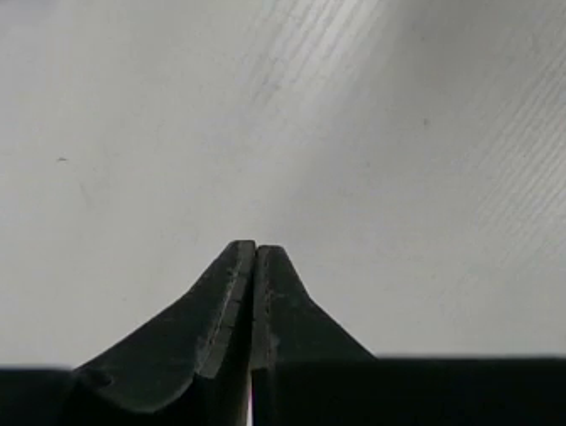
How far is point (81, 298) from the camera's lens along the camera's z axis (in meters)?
0.323

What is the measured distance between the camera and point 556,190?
9.43 inches

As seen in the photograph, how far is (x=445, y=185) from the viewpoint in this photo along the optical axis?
0.818 ft

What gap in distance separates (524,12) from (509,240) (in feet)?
0.283

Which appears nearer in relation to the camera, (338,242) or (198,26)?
(198,26)

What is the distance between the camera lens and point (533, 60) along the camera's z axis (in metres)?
0.221

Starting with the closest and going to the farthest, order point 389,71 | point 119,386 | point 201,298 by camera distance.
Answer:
1. point 119,386
2. point 201,298
3. point 389,71

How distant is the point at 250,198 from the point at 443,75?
92 millimetres

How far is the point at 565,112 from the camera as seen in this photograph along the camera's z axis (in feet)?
0.742

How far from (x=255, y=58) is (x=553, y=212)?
0.124 meters

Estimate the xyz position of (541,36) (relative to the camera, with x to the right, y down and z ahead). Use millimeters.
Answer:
(86, -59, 216)

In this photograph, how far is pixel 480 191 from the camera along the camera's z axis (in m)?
0.247

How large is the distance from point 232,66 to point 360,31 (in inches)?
2.00

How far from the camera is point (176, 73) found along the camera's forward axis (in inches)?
10.07

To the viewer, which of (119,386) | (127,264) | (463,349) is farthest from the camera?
(127,264)

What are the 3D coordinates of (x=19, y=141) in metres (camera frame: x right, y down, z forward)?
(-0.116, -0.032, 0.290)

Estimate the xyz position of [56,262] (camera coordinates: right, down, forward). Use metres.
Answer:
(-0.108, 0.024, 0.317)

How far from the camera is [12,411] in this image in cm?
3.4

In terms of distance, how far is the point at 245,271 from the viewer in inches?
4.87

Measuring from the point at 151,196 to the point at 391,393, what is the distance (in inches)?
10.22

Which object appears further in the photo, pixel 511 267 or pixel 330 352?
pixel 511 267

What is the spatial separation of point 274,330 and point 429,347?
206mm

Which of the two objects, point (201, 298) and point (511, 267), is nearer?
point (201, 298)
